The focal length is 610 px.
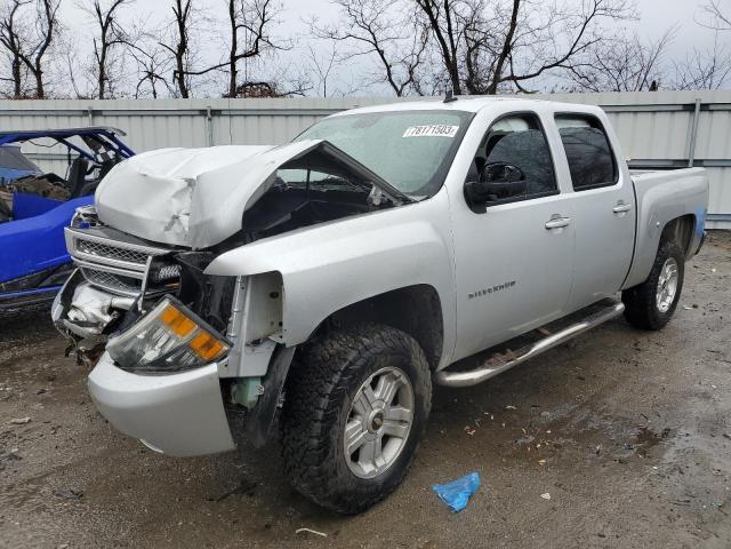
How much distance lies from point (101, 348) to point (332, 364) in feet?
4.08

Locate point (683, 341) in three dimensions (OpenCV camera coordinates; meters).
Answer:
(2.80, 0.59, 5.36)

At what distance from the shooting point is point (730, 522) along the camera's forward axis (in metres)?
2.79

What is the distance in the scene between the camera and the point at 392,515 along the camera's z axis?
2.84m

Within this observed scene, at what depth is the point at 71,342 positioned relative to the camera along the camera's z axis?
10.7ft

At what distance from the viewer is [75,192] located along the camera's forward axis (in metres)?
5.85

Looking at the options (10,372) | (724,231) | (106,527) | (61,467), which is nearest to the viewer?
(106,527)

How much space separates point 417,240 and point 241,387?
106 cm

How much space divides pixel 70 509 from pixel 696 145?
10.9 m

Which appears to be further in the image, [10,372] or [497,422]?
[10,372]

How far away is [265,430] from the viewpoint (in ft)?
7.99

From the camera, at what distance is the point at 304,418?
2543 mm

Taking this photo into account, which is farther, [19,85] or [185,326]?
[19,85]

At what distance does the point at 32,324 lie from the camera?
19.0 feet

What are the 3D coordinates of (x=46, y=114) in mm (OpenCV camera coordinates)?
(-6386, -3187, 12188)

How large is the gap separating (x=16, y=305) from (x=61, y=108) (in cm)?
877

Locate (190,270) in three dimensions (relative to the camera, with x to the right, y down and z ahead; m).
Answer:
(-0.74, -0.02, 2.59)

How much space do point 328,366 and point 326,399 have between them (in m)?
0.14

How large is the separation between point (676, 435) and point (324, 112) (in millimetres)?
9108

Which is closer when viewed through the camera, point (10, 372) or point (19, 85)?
point (10, 372)

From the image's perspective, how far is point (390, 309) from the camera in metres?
3.09

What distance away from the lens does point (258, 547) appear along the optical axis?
2629 mm

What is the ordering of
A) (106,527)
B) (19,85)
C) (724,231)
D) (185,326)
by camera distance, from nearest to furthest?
(185,326)
(106,527)
(724,231)
(19,85)
